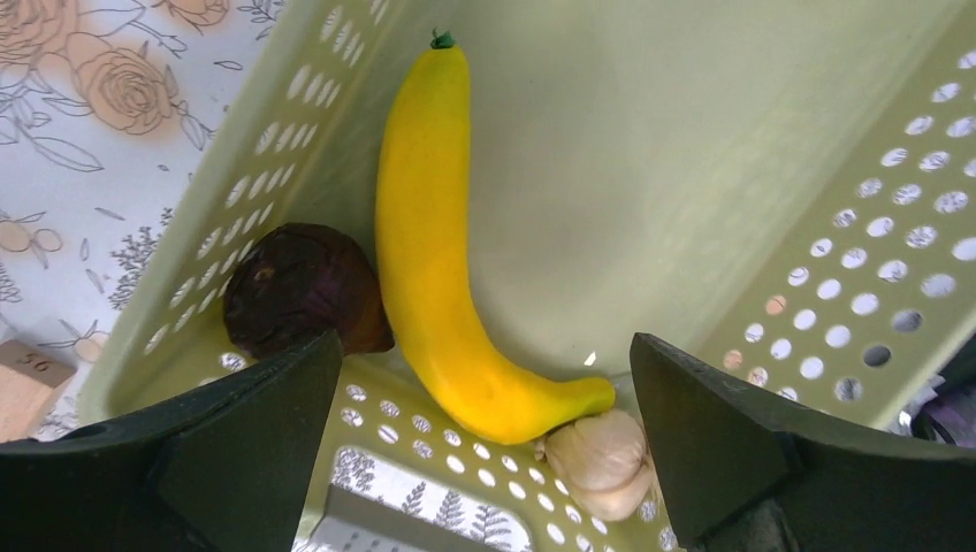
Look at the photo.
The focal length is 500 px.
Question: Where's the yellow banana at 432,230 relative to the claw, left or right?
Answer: Left

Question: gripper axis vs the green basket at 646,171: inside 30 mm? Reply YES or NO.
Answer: NO

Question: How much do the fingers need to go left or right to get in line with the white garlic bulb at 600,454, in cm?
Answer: Right by 5 cm

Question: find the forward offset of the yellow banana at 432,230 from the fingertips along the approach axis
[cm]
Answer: 4 cm

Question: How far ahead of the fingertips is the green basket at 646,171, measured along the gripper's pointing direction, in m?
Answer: 0.08 m

